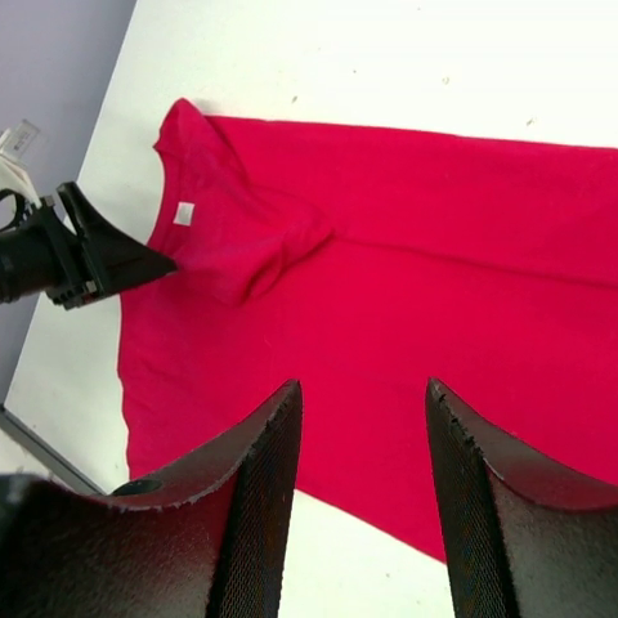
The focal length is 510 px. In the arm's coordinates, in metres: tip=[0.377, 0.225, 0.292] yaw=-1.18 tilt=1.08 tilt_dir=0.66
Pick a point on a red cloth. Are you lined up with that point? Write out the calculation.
Red cloth: at (583, 289)
Spot straight below the gripper: (525, 383)
Offset right in the picture ≈ 0.046 m
Offset up in the picture ≈ 0.072 m
Picture right, in the arm's axes = (cos(yaw), sin(yaw)) = (cos(-1.18), sin(-1.18)) = (0.381, -0.925)
Picture up, in the arm's axes = (-sin(yaw), cos(yaw)) = (0.925, 0.381)
Move = offset right × picture right + offset up × picture up = 0.046 × (0.381, -0.925) + 0.072 × (0.925, 0.381) = (0.084, -0.015) m
Target = tip + move = (0.377, 0.225) + (0.084, -0.015) = (0.461, 0.210) m
Distance to move = √(0.084² + (-0.015)²) = 0.085 m
Lined up (within 0.02 m)? 0.085 ≥ 0.02, so no
